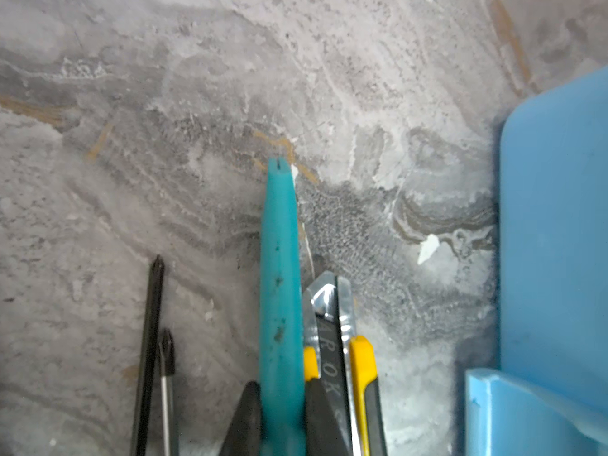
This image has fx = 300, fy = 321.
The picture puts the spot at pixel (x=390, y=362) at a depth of 12.3cm.
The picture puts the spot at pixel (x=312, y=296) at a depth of 10.7cm.
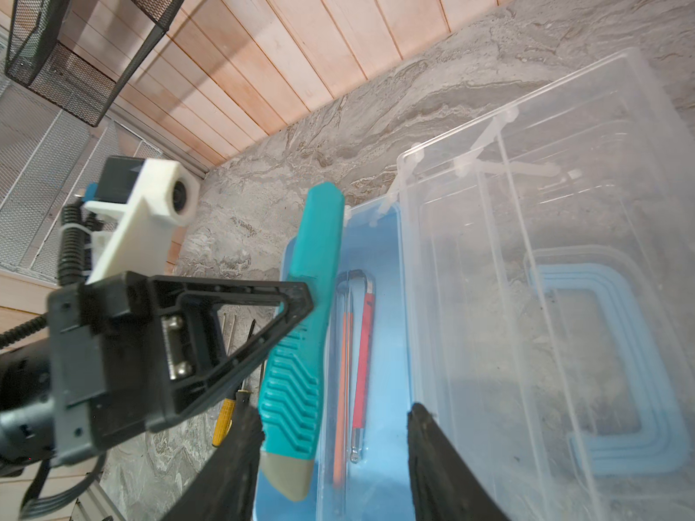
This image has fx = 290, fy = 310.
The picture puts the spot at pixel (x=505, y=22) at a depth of 36.8cm.
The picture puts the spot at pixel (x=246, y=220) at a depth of 57.2cm.
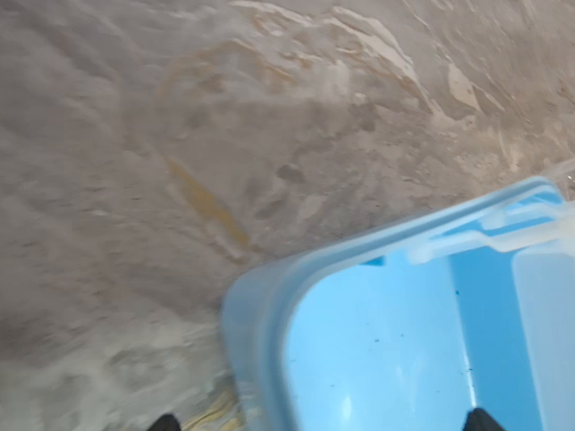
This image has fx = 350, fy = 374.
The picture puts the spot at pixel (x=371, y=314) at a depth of 18.0cm.
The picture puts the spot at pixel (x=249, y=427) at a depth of 15.3cm.
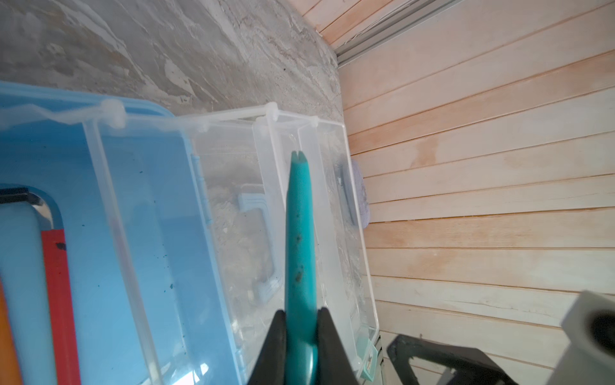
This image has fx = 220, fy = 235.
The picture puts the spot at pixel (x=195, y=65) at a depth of 24.7cm.
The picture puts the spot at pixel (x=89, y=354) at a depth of 15.4cm.
